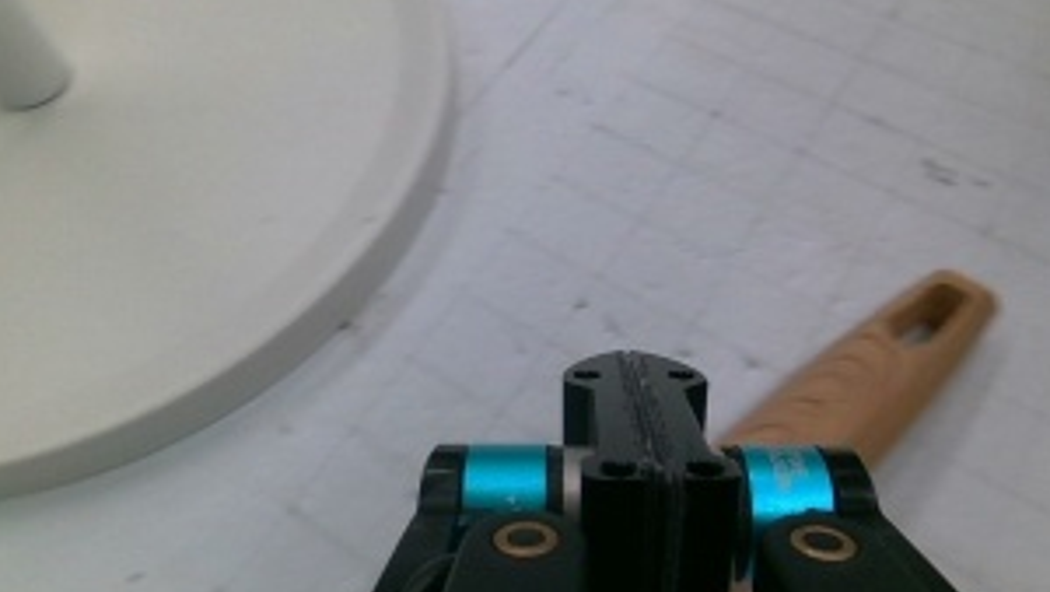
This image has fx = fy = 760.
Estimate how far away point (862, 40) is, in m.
0.205
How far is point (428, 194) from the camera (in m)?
0.180
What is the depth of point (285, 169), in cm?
17.5
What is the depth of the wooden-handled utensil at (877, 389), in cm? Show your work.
Real size ≈ 2.2 cm
Edge pixels: (831, 343), (911, 423)
Size in the image = sqrt((911 - 831)^2 + (423 - 343)^2) = 113 px
Distance = focal length * real size / size in the image = 760 * 2.2 / 113 = 14.8 cm
